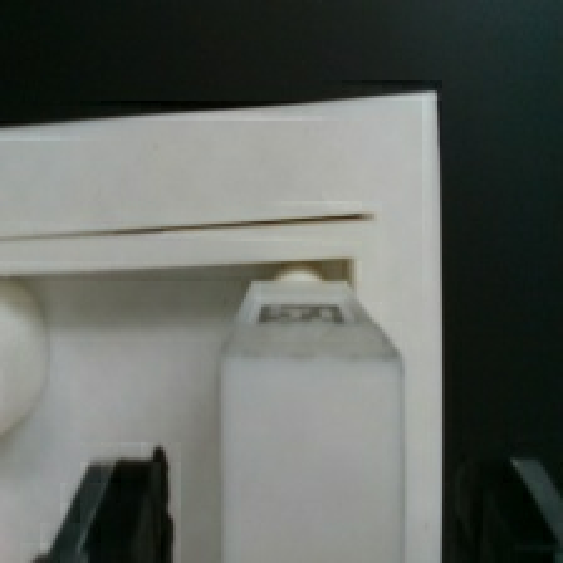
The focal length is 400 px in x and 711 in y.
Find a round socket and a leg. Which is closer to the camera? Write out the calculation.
Round socket: pixel (297, 272), depth ≈ 12.9 cm
Leg: pixel (315, 415), depth ≈ 6.5 cm
Compare the depths: 6.5 < 12.9
Closer: leg
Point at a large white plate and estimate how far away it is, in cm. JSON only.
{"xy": [227, 164], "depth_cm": 12.4}
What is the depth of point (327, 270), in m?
0.130
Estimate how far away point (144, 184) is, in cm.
12.5
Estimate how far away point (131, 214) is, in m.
0.126
